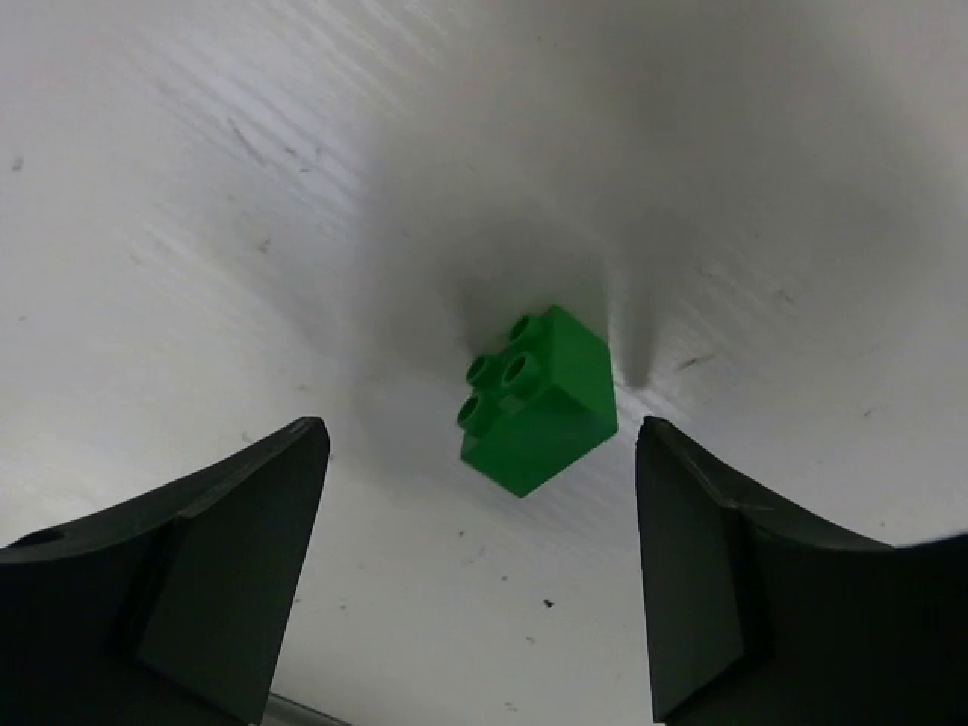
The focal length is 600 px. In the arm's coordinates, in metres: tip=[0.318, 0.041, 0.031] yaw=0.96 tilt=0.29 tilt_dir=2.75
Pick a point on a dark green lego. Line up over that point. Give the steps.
Dark green lego: pixel (539, 409)
Where the gripper would land: (459, 435)
Error right in the picture ≈ 0.019 m
Error up in the picture ≈ 0.017 m
Picture right, in the arm's axes = (cos(yaw), sin(yaw)) = (cos(0.96), sin(0.96)) = (0.574, 0.819)
Picture up, in the arm's axes = (-sin(yaw), cos(yaw)) = (-0.819, 0.574)
Move = error right × picture right + error up × picture up = 0.019 × (0.574, 0.819) + 0.017 × (-0.819, 0.574) = (-0.003, 0.025) m
New position = tip + move = (0.318, 0.041) + (-0.003, 0.025) = (0.315, 0.066) m
Distance to move = √((-0.003)² + 0.025²) = 0.025 m
Lined up before the move (within 0.02 m)? 0.025 ≥ 0.02, so no
